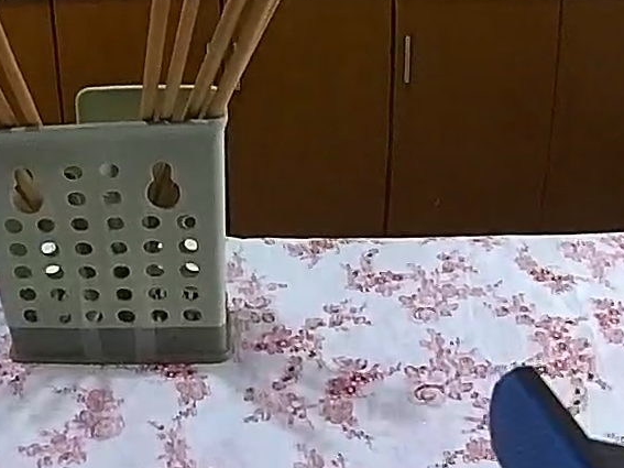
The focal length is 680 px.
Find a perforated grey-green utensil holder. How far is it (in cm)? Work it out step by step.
Pixel: (115, 270)
Edge pixels: (92, 88), (97, 362)
Size in pixels = √((97 − 92)² + (362 − 88)²) = 274 px
Actual size ≈ 15.6 cm
Distance = focal length × actual size ÷ size in pixels = 680 × 15.6 ÷ 274 = 38.7 cm
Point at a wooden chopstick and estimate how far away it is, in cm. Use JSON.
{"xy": [151, 80], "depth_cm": 30.7}
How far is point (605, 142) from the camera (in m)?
1.51
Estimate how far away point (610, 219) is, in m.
1.60
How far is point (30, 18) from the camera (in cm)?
146.2
